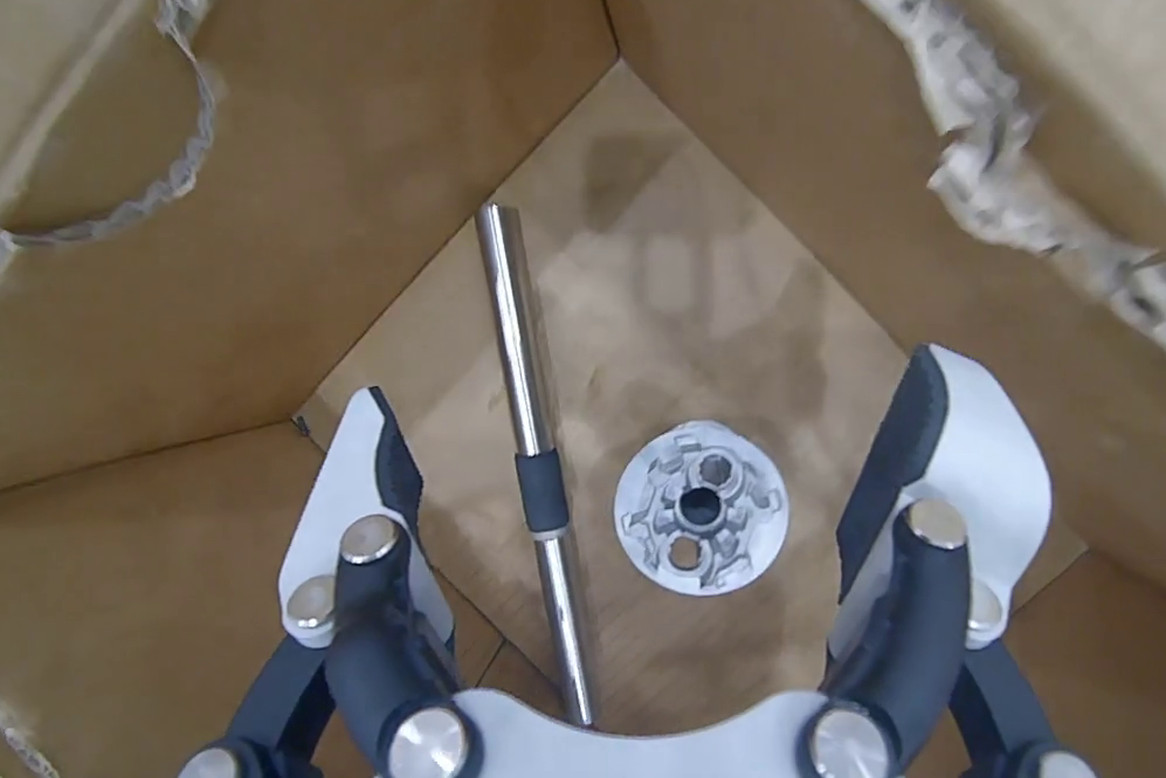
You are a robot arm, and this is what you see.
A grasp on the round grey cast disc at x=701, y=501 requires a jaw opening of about 2.7 in.
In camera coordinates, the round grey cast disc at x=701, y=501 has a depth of 8.9 in.
